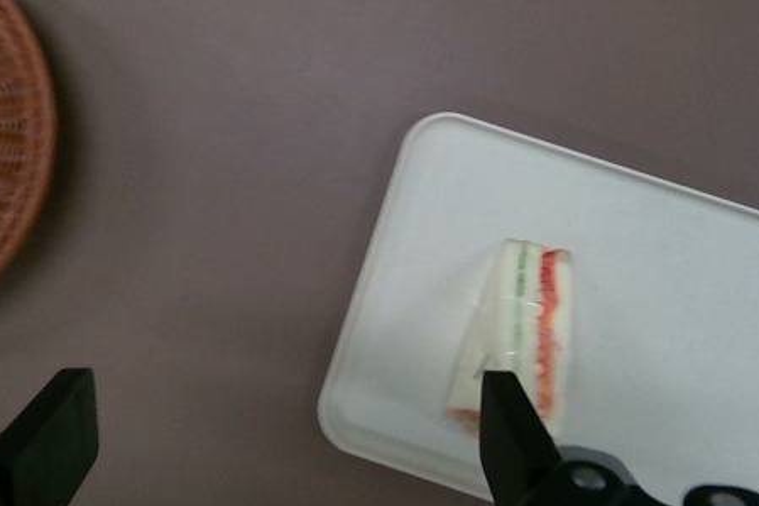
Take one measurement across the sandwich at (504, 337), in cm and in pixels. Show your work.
Physical span ≈ 7.5 cm
Endpoints: (463, 333), (567, 345)
Span in pixels = √((567 − 463)² + (345 − 333)²) = 105 px
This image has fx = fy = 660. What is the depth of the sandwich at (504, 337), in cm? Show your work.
Distance from the camera = focal length × physical span / span in pixels = 660 × 7.5 / 105 = 47.1 cm
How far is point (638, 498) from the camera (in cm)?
10.5
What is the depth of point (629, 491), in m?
0.10
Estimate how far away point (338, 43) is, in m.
0.51
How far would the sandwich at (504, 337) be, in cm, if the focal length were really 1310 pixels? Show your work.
Distance from the camera = focal length × physical span / span in pixels = 1310 × 7.5 / 105 = 93.6 cm
